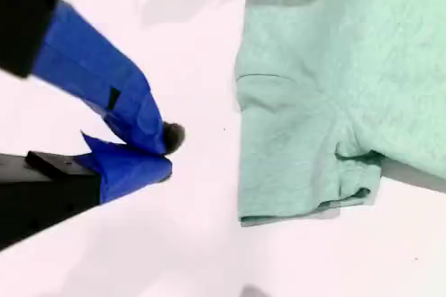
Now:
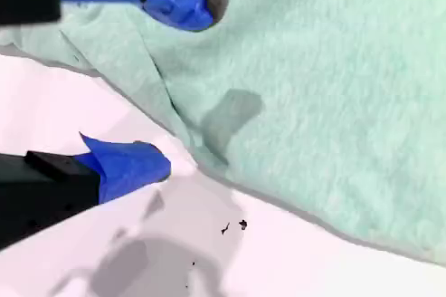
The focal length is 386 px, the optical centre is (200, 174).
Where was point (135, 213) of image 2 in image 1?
out of view
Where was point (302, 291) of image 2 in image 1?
out of view
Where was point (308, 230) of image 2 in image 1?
out of view
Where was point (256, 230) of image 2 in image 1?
out of view
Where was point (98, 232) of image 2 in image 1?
out of view
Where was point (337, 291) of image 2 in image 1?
out of view
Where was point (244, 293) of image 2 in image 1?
out of view
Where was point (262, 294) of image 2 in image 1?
out of view
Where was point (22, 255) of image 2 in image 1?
out of view
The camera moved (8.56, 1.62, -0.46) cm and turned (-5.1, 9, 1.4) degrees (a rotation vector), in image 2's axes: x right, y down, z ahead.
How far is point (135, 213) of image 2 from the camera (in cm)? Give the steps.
Same point in image 1: out of view, so can't triangulate
Depth by eye ≈ 16.4 cm
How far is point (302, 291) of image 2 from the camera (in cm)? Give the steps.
Same point in image 1: out of view, so can't triangulate
Depth by eye ≈ 13.0 cm
